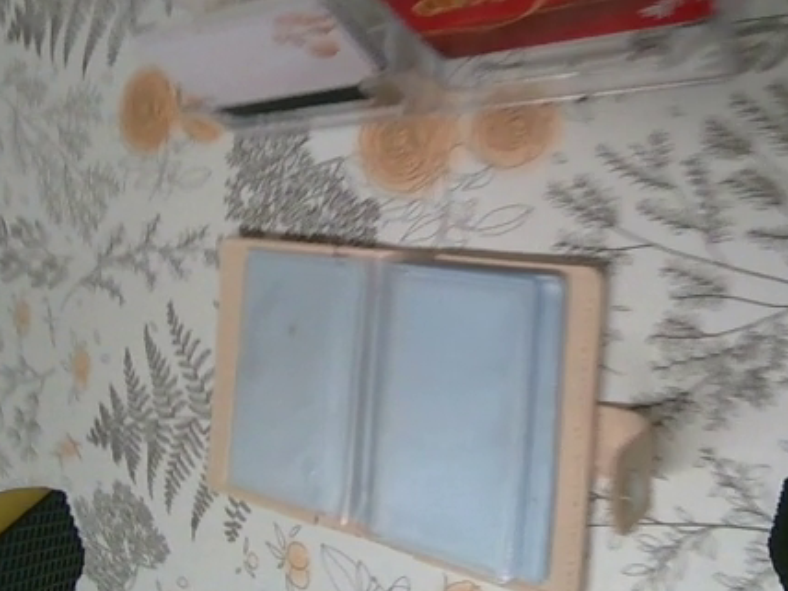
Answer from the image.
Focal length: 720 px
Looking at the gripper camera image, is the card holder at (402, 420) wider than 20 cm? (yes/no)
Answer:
no
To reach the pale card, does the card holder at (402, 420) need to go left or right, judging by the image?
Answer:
left
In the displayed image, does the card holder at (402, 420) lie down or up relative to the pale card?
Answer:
down
